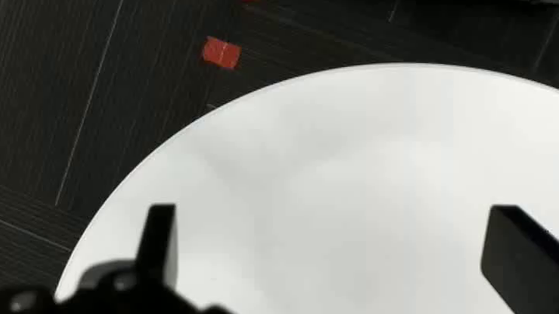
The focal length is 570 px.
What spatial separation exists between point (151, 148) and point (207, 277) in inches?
31.03

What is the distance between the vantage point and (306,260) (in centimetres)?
46.2

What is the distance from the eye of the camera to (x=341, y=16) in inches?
46.00

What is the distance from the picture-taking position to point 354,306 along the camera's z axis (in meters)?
0.463

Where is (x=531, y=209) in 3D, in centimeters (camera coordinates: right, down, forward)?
(18.5, 3.9, 44.4)

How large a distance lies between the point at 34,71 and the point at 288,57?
0.559 m

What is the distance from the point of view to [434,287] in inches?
17.99

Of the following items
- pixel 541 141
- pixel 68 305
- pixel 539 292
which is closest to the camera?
pixel 68 305

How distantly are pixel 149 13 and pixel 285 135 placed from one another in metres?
0.844

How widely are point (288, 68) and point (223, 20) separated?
0.551 ft

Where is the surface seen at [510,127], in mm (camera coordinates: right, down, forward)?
(168, -21, 438)

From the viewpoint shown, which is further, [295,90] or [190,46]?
[190,46]

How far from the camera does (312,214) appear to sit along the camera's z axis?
0.457 meters

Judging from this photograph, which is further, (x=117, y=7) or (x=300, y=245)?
(x=117, y=7)

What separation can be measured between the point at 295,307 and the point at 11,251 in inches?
40.15

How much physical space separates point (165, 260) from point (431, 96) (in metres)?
0.347

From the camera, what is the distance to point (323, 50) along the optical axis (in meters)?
1.178

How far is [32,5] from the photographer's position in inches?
47.32

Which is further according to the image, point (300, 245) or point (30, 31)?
point (30, 31)

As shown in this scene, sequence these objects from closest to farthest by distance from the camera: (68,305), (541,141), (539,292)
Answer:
(68,305), (539,292), (541,141)

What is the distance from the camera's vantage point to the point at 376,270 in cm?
45.9

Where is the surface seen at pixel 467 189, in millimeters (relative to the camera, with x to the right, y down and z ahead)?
(140, 24, 447)

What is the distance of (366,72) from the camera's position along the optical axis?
43.4 centimetres
